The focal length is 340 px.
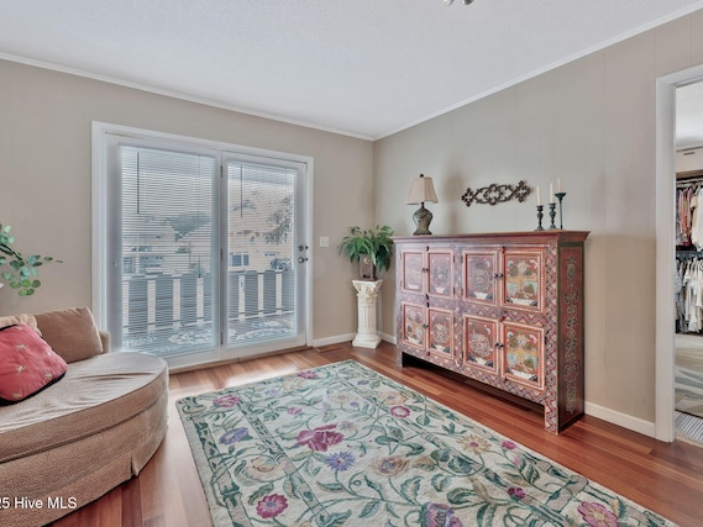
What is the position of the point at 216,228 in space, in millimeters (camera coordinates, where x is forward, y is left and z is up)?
(3360, 1320, 344)

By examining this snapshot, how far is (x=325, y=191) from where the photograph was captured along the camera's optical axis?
3997mm

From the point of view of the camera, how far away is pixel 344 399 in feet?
8.44

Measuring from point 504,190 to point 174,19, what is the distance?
2661mm

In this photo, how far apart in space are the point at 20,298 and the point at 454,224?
3.65 m

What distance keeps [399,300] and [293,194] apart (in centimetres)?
168

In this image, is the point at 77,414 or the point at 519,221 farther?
the point at 519,221

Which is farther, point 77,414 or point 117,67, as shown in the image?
point 117,67

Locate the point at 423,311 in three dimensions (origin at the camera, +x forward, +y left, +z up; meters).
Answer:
(3.04, -0.66, -0.44)

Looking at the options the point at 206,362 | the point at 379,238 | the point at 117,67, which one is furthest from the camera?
the point at 379,238

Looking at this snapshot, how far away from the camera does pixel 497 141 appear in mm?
2912

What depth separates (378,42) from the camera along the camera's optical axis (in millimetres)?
2272

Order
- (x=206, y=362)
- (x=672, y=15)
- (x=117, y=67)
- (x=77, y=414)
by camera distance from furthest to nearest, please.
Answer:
(x=206, y=362) → (x=117, y=67) → (x=672, y=15) → (x=77, y=414)

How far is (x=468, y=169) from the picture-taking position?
3186 mm

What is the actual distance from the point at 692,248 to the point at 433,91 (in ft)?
13.5

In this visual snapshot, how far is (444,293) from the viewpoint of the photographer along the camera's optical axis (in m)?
2.85

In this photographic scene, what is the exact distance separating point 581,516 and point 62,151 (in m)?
4.00

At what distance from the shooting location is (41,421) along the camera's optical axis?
1.48 metres

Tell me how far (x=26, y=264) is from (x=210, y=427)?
1732 millimetres

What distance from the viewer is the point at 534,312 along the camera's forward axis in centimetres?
221

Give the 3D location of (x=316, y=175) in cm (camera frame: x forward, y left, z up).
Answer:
(393, 39, 102)

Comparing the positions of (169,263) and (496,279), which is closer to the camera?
(496,279)

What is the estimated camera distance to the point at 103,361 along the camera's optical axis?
220 centimetres
